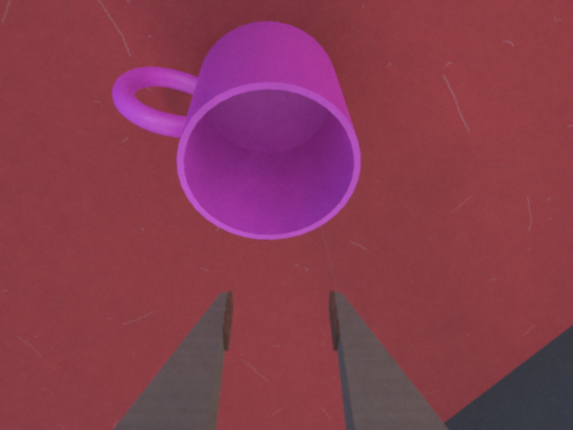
> Depth of the mug at column 257, row 135 from the viewer?
~29.3 cm
> Depth of the point at column 511, row 155 from the viewer?
~31.4 cm
> Depth of the point at column 477, row 278 from the viewer?
~38.7 cm
> Depth of the point at column 87, row 379 from the viewer?
~45.2 cm
> Depth of the point at column 336, row 380 from the viewer?
~47.0 cm
